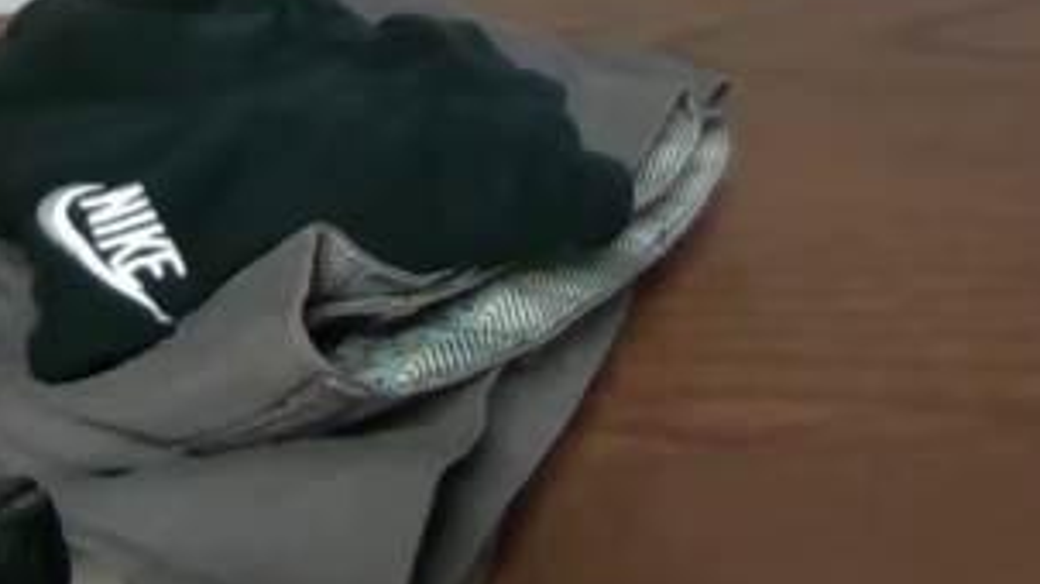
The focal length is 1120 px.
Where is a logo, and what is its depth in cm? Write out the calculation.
Position in the image: (128, 255)
Opposite edges: (96, 273), (151, 207)
Size in the image = sqrt((151 - 96)^2 + (273 - 207)^2) = 86 px
Real size ≈ 1.9 cm
Depth = focal length * real size / size in the image = 1120 * 1.9 / 86 = 24.7 cm
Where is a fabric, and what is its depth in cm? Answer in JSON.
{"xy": [183, 118], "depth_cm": 29.6}
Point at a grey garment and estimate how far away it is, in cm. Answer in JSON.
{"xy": [296, 537], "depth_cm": 22.3}
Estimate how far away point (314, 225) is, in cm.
25.0
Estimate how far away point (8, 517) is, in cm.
8.7
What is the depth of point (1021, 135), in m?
0.455
